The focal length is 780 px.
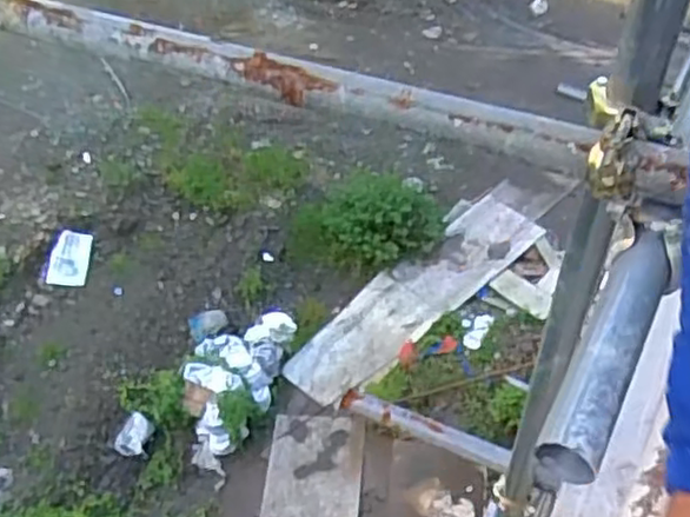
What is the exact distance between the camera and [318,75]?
0.800 meters

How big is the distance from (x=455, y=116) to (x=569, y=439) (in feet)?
1.110

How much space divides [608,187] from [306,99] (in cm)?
31.5

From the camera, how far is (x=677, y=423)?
1.241 ft

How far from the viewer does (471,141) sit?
752 millimetres

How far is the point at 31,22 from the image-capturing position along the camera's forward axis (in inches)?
37.18

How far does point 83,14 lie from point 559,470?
713 millimetres

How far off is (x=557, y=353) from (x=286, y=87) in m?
0.500

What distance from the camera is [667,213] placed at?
708 millimetres

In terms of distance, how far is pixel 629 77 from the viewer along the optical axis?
70.7 cm

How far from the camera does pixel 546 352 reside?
3.364 ft

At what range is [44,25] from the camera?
0.933 meters

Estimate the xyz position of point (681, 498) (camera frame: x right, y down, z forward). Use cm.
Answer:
(16.6, 11.9, 37.2)

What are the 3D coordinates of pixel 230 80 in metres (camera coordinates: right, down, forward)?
(-0.120, -0.188, 0.838)

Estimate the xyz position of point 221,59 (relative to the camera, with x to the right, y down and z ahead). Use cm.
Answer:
(-12.9, -21.0, 83.7)

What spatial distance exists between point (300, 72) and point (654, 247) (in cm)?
38.7

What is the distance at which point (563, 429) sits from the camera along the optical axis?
1.835ft
